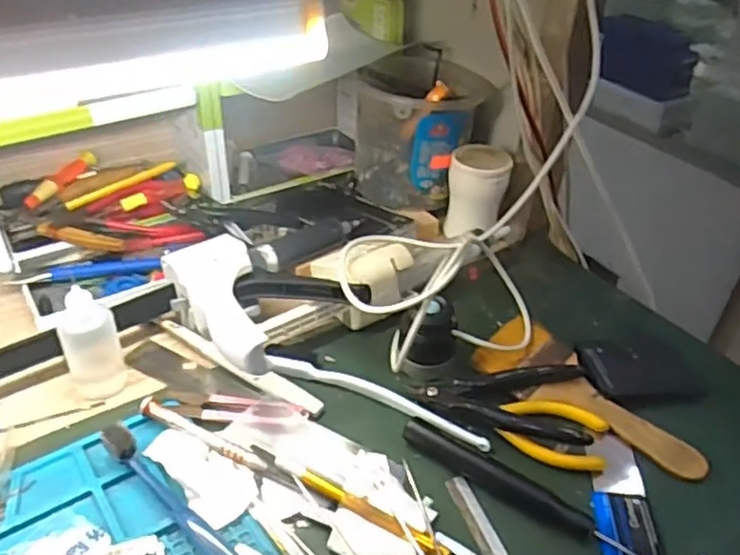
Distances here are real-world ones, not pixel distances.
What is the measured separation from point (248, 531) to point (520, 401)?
19.4 centimetres

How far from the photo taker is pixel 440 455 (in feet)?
1.37

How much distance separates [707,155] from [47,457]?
1081 mm

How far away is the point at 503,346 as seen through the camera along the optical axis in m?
0.49

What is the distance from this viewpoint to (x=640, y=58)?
3.820 feet

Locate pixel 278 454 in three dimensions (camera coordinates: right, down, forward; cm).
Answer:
(-5.6, 10.9, 40.3)

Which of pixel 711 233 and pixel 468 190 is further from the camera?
pixel 711 233

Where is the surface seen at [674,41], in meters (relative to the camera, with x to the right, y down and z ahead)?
(0.533, -0.413, 1.143)

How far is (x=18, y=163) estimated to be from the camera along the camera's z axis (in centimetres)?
58.5

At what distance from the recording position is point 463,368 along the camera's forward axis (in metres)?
0.47

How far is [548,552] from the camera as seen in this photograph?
0.37 meters

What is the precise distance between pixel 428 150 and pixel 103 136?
12.26 inches

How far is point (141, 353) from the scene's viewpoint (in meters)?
0.49

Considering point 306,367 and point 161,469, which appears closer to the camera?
point 161,469

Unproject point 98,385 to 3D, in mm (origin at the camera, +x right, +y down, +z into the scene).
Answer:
(-184, 73, 443)

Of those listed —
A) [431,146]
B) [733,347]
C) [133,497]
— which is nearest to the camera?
[133,497]

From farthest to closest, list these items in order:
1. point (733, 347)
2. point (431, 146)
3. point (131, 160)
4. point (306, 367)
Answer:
point (733, 347)
point (131, 160)
point (431, 146)
point (306, 367)

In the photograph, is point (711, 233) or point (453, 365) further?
point (711, 233)

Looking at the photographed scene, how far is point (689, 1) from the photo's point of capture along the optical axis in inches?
65.33

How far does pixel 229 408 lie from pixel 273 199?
27.8 cm

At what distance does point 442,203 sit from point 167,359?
0.941ft

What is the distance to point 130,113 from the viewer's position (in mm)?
538

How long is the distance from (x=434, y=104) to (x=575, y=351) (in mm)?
240
